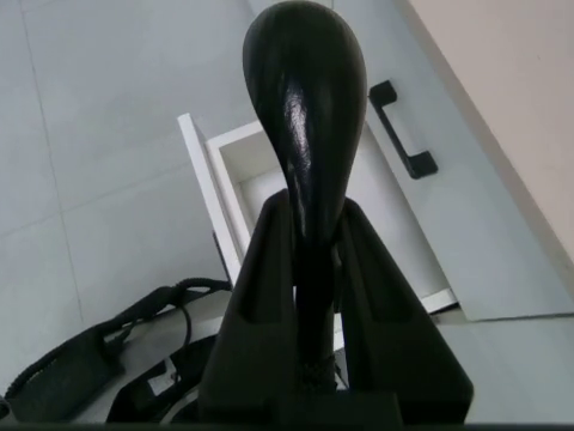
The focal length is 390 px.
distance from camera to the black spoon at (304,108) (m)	0.107
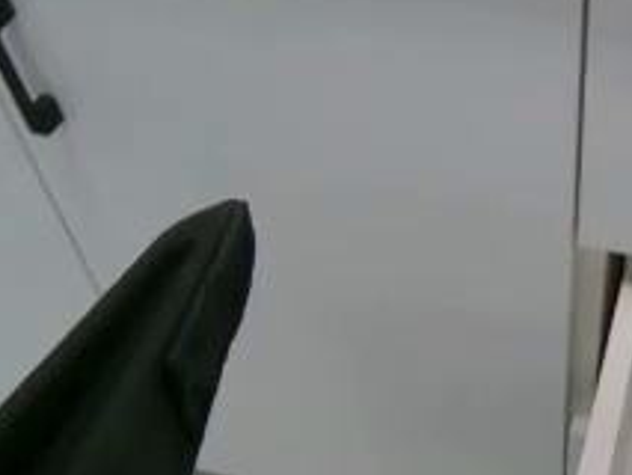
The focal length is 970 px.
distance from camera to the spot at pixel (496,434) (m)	0.785
